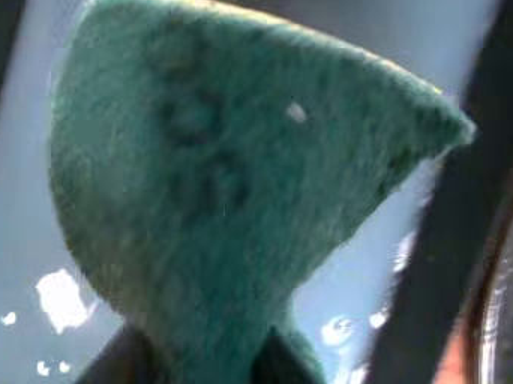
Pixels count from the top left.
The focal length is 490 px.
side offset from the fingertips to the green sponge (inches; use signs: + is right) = +0.4
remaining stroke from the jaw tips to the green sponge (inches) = 0.5
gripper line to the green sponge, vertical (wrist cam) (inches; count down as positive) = -1.6
